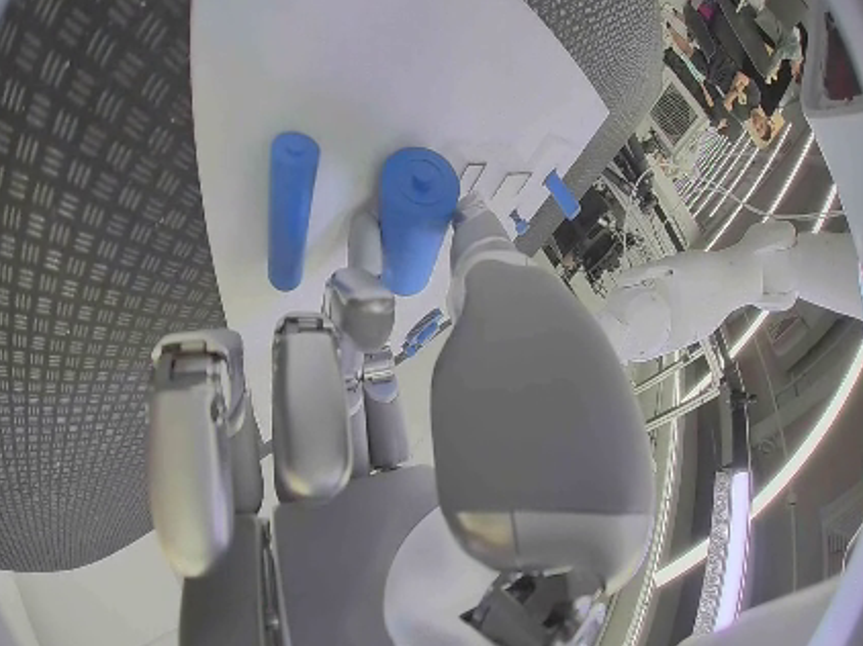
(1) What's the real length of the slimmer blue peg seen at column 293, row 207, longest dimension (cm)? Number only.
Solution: 4.7
